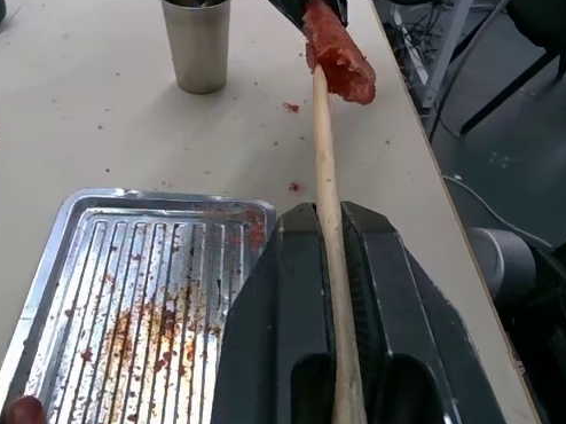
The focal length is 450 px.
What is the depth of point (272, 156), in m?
0.35
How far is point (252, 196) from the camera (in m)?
0.32
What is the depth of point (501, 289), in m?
0.41
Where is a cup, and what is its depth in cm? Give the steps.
Location: (196, 26)
Opposite edges: (168, 34), (228, 38)
Size in the image = sqrt((228 - 168)**2 + (38 - 34)**2) = 60 px
Real size ~ 5.0 cm
Distance = focal length * real size / size in the image = 450 * 5.0 / 60 = 37.5 cm
